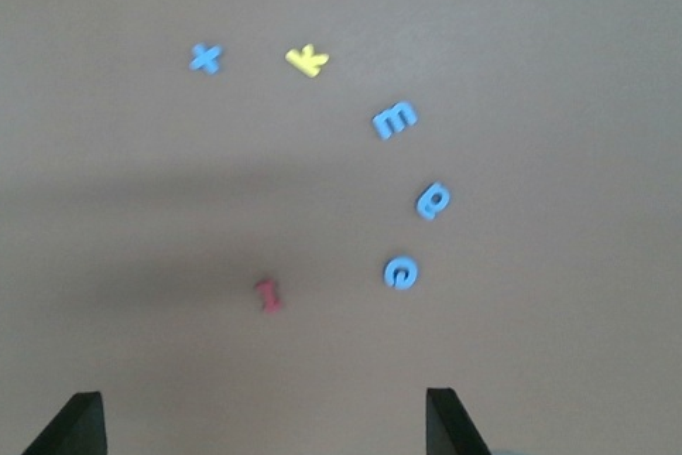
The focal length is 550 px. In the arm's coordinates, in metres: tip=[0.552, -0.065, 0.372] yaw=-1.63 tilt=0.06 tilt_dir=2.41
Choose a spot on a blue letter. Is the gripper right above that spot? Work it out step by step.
Blue letter: pixel (390, 122)
Spot straight below the gripper: (299, 201)
Error right in the image ≈ 0.088 m
Error up in the image ≈ 0.075 m
Image right, in the arm's axes = (cos(yaw), sin(yaw)) = (cos(-1.63), sin(-1.63)) = (-0.059, -0.998)
Image up, in the arm's axes = (-sin(yaw), cos(yaw)) = (0.998, -0.059)
Move = error right × image right + error up × image up = 0.088 × (-0.059, -0.998) + 0.075 × (0.998, -0.059) = (0.070, -0.092) m
New position = tip + move = (0.552, -0.065) + (0.070, -0.092) = (0.622, -0.157) m
Distance to move = √(0.070² + (-0.092)²) = 0.116 m
Lined up (within 0.02 m)? 0.116 ≥ 0.02, so no
